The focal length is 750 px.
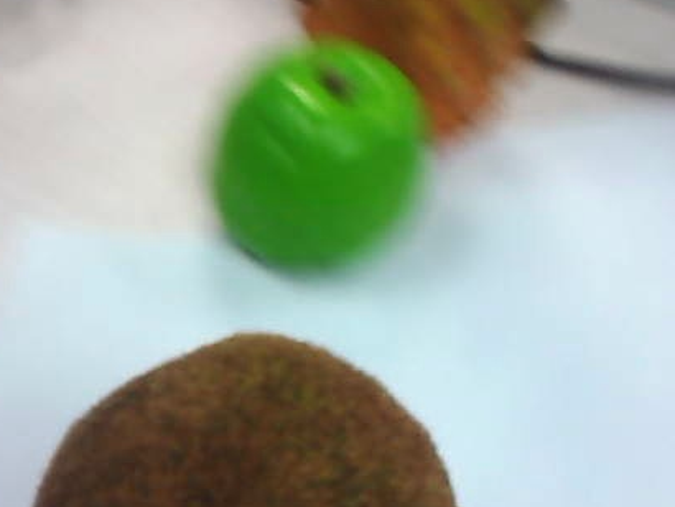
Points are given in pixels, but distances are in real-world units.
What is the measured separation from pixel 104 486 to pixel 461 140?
29.1 centimetres

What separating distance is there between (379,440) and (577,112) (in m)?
0.325

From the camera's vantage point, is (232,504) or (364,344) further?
(364,344)

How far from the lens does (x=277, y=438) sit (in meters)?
0.084

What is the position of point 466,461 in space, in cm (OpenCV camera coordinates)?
(4.1, 6.6, 23.3)

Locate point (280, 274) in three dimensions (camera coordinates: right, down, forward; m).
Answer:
(-0.021, 0.008, 0.274)

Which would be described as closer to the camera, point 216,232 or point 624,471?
point 624,471

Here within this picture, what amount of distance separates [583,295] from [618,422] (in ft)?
0.184

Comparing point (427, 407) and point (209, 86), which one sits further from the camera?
point (209, 86)

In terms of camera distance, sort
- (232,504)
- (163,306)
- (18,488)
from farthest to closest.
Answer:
(163,306)
(18,488)
(232,504)

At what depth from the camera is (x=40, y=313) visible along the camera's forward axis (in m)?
0.246

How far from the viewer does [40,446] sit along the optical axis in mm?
214

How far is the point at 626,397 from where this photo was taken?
261 mm

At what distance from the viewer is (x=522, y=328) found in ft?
0.903

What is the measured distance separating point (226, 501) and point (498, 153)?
0.946 ft

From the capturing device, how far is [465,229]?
307mm

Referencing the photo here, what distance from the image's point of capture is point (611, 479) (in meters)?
0.238

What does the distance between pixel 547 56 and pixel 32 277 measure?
0.285m

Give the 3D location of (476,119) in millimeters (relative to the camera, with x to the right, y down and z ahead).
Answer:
(56, -54, 309)

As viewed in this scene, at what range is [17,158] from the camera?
29.4 centimetres

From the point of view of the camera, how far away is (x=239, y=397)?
8.8 cm

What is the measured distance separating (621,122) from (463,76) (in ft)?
0.436

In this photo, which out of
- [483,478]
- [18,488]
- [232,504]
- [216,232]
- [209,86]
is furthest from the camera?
[209,86]
